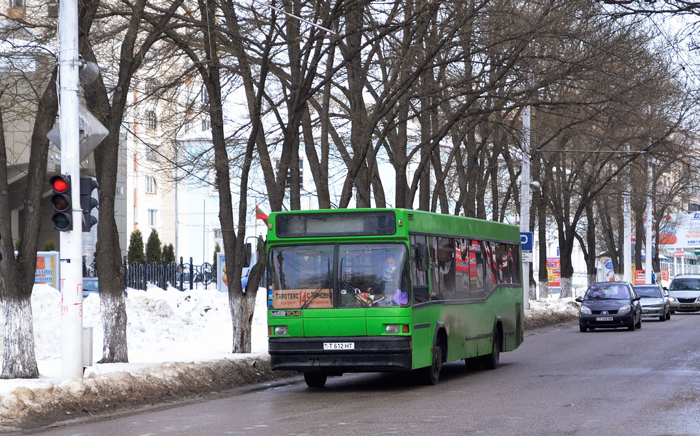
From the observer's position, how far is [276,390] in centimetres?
1655

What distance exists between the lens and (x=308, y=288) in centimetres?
1566

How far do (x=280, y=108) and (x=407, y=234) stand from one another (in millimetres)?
16588

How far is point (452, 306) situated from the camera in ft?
57.1

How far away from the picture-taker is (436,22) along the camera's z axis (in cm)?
2122

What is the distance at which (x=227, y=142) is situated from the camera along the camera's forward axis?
26.6 metres

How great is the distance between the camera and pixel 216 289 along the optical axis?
42.8m

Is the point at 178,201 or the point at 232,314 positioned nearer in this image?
the point at 232,314

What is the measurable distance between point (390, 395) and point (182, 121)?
425 inches

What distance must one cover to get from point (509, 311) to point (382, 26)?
6710 millimetres

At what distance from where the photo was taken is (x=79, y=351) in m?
14.0

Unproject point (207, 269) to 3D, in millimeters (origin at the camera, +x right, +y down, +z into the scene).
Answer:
(-7086, 2595, 51082)

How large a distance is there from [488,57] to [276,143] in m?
5.90

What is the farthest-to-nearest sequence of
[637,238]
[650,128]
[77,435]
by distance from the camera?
[637,238], [650,128], [77,435]

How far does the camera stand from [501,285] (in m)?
20.7

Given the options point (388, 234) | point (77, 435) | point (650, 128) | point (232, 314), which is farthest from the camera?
point (650, 128)

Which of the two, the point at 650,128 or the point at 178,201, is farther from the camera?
the point at 178,201

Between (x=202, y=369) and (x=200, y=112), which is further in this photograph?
(x=200, y=112)

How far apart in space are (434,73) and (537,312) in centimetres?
1317

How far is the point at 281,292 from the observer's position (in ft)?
52.0

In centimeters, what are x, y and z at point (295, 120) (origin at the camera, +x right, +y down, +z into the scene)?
(-108, -191, 2010)

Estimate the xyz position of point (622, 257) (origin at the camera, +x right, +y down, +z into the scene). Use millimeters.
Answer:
(16545, 2406, 62459)

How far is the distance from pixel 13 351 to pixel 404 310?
233 inches
